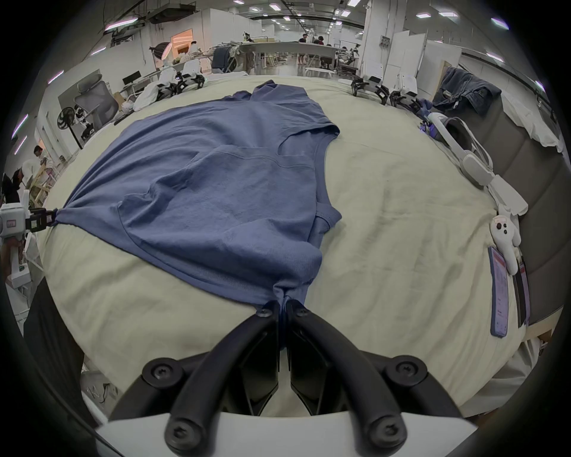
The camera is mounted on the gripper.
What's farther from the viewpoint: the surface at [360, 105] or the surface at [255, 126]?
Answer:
the surface at [360, 105]
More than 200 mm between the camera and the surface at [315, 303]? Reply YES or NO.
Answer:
NO
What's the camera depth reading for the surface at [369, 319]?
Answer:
113 mm
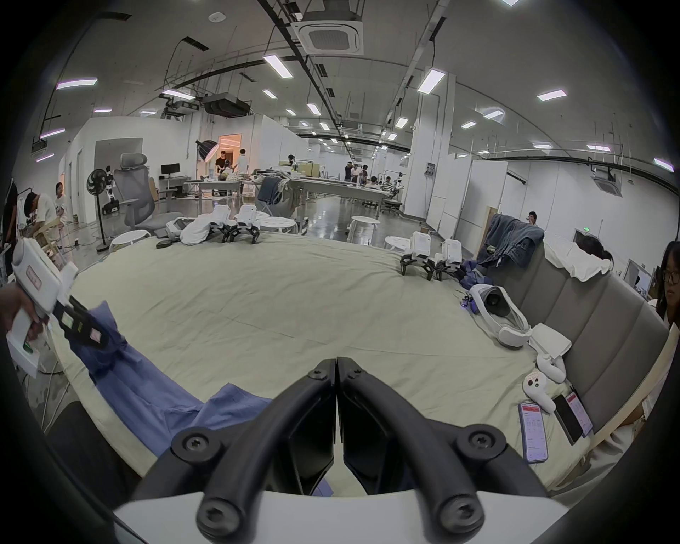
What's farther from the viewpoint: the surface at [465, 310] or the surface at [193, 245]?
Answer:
the surface at [193, 245]
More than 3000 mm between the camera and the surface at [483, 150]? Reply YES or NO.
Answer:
YES
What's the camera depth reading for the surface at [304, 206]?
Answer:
2630 mm
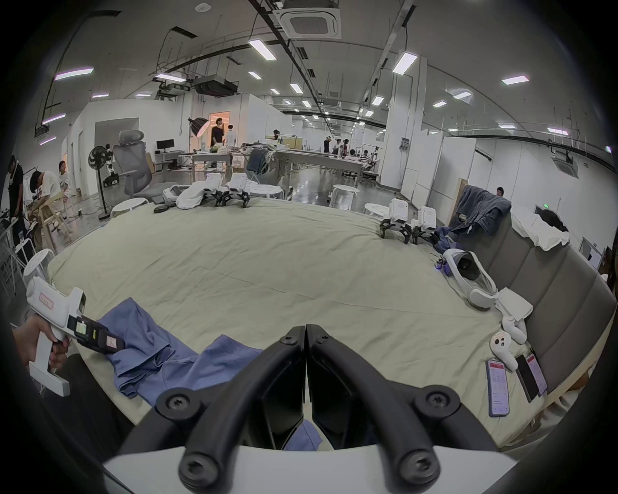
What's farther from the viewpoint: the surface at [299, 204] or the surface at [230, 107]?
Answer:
the surface at [230, 107]
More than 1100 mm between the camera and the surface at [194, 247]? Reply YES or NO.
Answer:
NO
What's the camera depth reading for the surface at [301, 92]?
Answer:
5551 mm
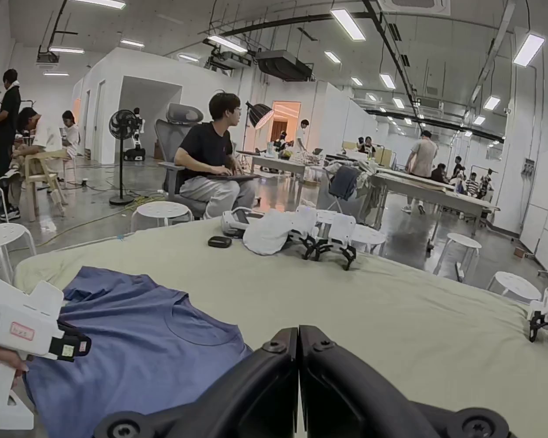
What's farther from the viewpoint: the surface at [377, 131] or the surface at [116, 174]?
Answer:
the surface at [377, 131]
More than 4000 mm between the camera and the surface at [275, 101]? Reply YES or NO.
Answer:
YES
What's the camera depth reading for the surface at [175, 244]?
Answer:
890 mm
